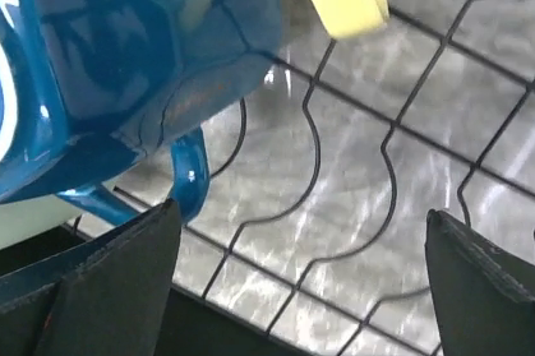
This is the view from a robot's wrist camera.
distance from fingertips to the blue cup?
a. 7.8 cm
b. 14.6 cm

a.

